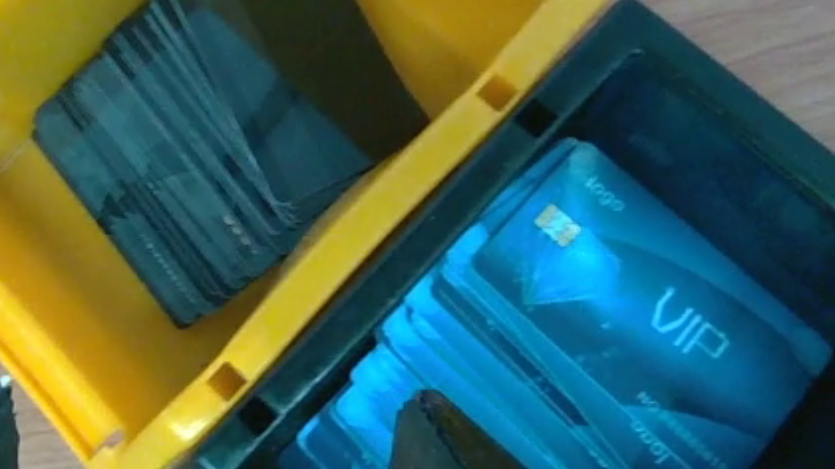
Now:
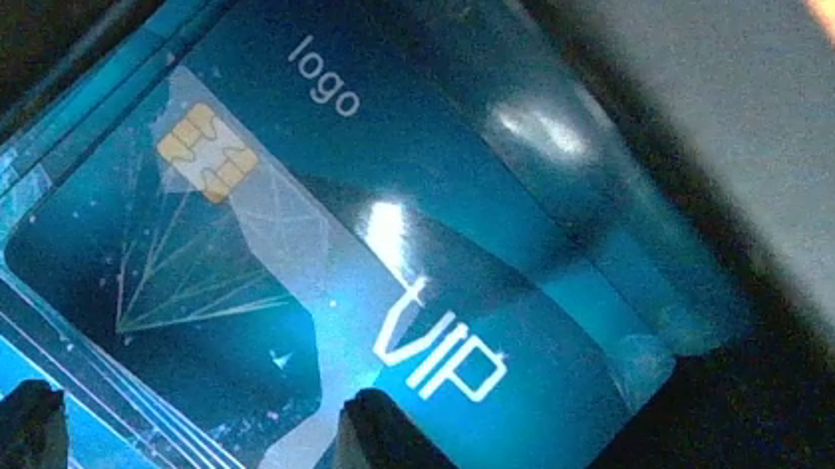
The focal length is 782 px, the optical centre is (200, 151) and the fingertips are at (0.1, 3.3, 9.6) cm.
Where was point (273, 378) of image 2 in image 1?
[602, 334]
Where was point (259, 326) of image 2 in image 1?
[591, 307]
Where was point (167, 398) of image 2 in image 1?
[552, 339]
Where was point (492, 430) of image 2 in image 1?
[728, 377]
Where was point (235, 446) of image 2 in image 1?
[588, 368]
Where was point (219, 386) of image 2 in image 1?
[576, 336]
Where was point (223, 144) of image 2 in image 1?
[563, 221]
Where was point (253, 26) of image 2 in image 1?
[569, 173]
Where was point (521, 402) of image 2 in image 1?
[743, 362]
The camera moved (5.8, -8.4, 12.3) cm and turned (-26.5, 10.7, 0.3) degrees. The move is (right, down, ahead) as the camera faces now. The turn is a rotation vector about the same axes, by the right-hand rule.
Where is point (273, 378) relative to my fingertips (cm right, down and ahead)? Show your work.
Match in image 1: (602, 334)
Lens distortion: small
Corrected for the turn = (602, 334) rotated by (26.5, -10.7, -0.3) degrees = (430, -37)
Shift in y = -37 - 378 = -415 px
Pixels from centre = -37 - 151 = -188 px
Depth = (focal length * move down - pixels from centre * move ahead) / shift = (782 * (-8.4) - (-188) * 12.3) / (-415) = (-6568.8 - (-2312.4)) / (-415) = -4256.4 / (-415) = 10.3 cm
Right of the camera = (x - centre x) * depth / focal length = (273 - 200) * 10.3 / 782 = 1.0 cm
Down from the camera = (y - centre y) * depth / focal length = (378 - 151) * 10.3 / 782 = 3.0 cm
Offset = (right, down, depth) - fingertips = (1.0, 3.0, 10.3) - (0.1, 3.3, 9.6) = (0.9, -0.3, 0.7) cm
Would the fingertips close on that exact spot? maybe
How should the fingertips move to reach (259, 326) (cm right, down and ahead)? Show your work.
Match in image 1: (591, 307)
Lens distortion: small
Corrected for the turn = (591, 307) rotated by (26.5, -10.7, -0.3) degrees = (425, -62)
Shift in y = -62 - 326 = -388 px
Pixels from centre = -62 - 151 = -213 px
Depth = (focal length * move down - pixels from centre * move ahead) / shift = (782 * (-8.4) - (-213) * 12.3) / (-388) = (-6568.8 - (-2619.9)) / (-388) = -3948.9 / (-388) = 10.2 cm
Right of the camera = (x - centre x) * depth / focal length = (259 - 200) * 10.2 / 782 = 0.8 cm
Down from the camera = (y - centre y) * depth / focal length = (326 - 151) * 10.2 / 782 = 2.3 cm
Offset = (right, down, depth) - fingertips = (0.8, 2.3, 10.2) - (0.1, 3.3, 9.6) = (0.7, -1.0, 0.6) cm
Would the fingertips close on that exact spot? maybe
